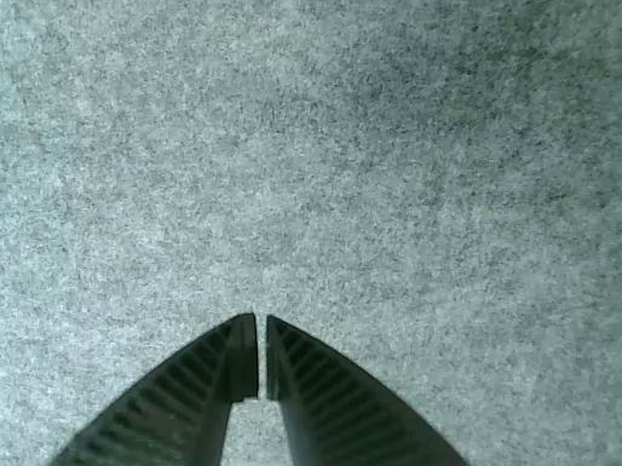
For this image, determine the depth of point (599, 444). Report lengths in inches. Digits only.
9
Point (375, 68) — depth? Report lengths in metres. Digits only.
0.20
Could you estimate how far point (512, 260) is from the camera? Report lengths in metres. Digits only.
0.21
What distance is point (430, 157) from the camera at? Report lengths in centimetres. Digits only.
21
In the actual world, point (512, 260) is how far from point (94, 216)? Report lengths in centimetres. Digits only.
17
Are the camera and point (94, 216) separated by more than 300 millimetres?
No
